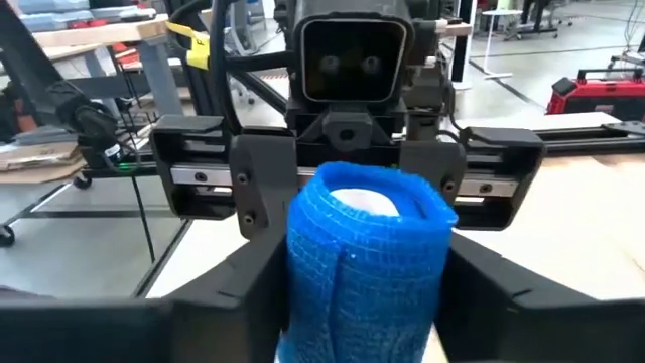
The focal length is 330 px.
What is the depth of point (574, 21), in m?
5.12
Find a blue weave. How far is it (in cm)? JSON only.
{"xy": [368, 262], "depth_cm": 7.2}
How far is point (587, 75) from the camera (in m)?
2.17
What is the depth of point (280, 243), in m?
0.08
